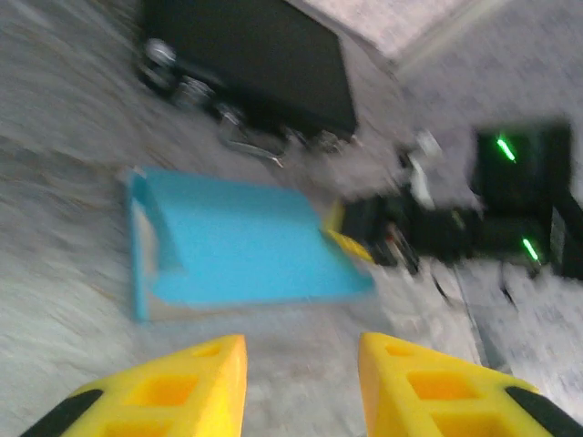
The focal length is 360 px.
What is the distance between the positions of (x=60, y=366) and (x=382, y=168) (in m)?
0.523

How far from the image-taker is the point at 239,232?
31.0 centimetres

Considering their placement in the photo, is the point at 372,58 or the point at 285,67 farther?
the point at 372,58

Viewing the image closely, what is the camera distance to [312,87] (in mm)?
457

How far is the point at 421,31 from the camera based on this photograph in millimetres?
835

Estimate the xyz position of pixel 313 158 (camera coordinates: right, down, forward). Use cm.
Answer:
(2.6, -8.6, 51.3)

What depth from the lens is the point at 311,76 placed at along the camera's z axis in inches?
18.27

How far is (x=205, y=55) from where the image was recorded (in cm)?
35.7

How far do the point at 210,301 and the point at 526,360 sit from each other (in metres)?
0.692

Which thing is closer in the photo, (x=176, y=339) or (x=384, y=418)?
(x=384, y=418)

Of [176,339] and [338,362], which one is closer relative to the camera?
[176,339]

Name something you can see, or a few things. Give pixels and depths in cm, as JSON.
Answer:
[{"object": "box", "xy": [246, 241], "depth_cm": 30.7}]

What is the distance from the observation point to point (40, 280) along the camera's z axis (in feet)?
0.864

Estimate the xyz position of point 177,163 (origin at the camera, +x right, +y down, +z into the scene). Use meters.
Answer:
(-0.123, -0.058, 0.370)

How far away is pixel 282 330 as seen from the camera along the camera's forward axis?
0.382 m

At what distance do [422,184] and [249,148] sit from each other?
0.207m

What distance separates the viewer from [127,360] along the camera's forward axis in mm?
281

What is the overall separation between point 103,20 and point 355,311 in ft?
1.446
